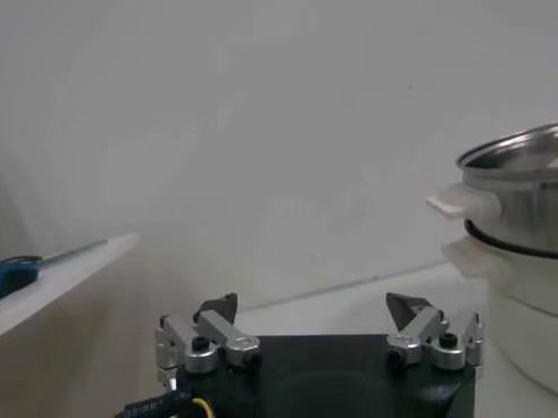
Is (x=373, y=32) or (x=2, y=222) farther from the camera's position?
(x=2, y=222)

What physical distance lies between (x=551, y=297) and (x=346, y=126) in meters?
0.422

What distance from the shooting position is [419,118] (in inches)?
24.49

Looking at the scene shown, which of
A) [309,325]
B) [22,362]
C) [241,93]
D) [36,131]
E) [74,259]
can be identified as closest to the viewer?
[74,259]

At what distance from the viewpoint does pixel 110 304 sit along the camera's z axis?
751mm

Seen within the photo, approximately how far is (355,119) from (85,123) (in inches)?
18.89

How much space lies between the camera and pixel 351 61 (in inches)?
24.20

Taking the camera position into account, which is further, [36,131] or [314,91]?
[36,131]

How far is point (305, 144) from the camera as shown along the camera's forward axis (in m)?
0.650

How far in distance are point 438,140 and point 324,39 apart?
0.255 metres

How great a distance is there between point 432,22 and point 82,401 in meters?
0.997

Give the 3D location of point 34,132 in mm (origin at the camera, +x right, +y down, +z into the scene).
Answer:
(-447, -140, 697)

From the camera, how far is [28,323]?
77.8cm

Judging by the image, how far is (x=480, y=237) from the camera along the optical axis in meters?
0.345

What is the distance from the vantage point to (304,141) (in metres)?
0.649

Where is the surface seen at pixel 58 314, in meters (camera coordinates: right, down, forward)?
(-0.446, 0.213, 0.766)

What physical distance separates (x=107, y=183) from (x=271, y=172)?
30.5cm

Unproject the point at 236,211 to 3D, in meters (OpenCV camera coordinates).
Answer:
(-0.076, 0.005, 0.687)

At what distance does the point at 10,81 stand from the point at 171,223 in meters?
0.380

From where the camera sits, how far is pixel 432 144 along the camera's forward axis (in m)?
0.630

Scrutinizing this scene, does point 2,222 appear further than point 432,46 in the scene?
Yes

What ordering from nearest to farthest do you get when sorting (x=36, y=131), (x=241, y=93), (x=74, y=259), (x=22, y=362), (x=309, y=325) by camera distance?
(x=74, y=259) < (x=309, y=325) < (x=241, y=93) < (x=36, y=131) < (x=22, y=362)

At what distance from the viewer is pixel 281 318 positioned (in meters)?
0.642
